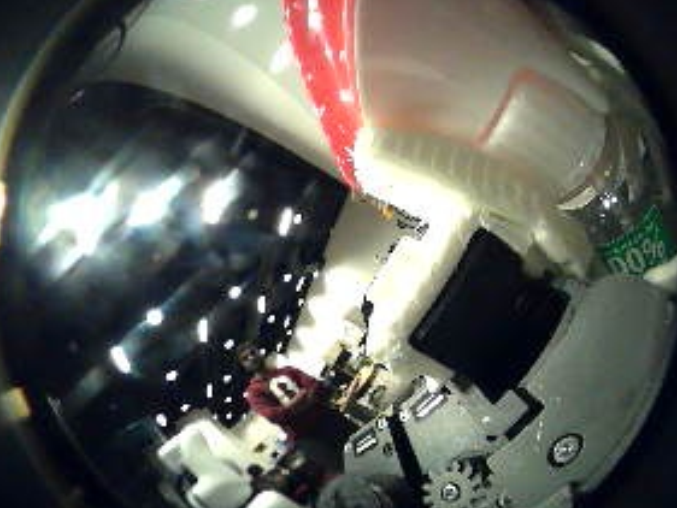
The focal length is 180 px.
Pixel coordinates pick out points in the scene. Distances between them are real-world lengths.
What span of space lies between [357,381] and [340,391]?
1.116ft

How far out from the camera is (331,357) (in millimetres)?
5414

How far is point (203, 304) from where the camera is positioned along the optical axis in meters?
3.183

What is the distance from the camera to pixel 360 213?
587.4 cm

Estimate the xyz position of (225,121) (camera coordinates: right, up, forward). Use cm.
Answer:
(-183.2, 210.9, 223.5)

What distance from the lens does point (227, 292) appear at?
3.663m

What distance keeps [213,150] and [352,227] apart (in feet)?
14.625

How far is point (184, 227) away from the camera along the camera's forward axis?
240.9 centimetres

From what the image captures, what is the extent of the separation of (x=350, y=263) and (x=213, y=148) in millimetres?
4699

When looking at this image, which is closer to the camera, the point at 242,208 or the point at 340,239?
the point at 242,208

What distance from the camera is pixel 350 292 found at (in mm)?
5666

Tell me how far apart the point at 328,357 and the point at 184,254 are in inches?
197.01

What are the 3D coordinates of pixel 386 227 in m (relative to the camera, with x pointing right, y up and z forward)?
(1.430, 0.798, 5.320)

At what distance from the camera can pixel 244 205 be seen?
3321 millimetres

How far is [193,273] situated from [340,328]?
436.3 cm

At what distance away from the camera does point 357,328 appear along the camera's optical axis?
522.0 centimetres

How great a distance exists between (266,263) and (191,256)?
1.910 meters

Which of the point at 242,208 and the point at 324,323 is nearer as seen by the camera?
the point at 242,208

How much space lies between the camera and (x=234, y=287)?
3.797 metres

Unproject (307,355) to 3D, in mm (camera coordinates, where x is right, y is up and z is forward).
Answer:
(-1160, -3605, 5987)
